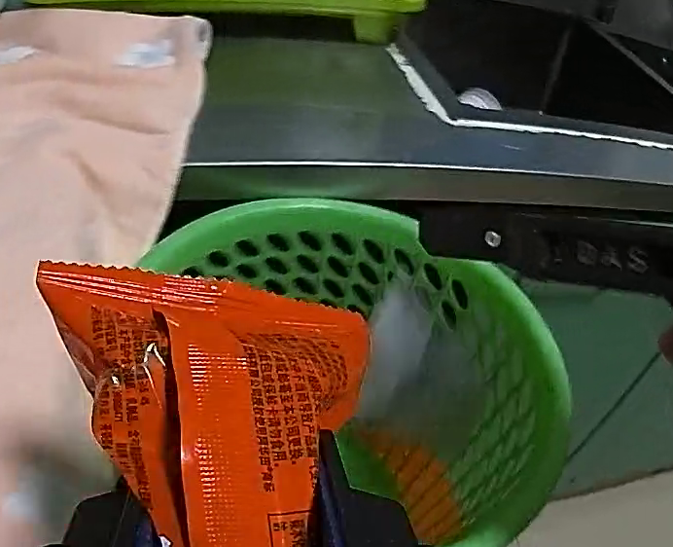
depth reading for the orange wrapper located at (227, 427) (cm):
9.6
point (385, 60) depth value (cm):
56.2
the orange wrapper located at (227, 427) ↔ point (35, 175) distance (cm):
30.6
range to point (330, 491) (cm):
9.7
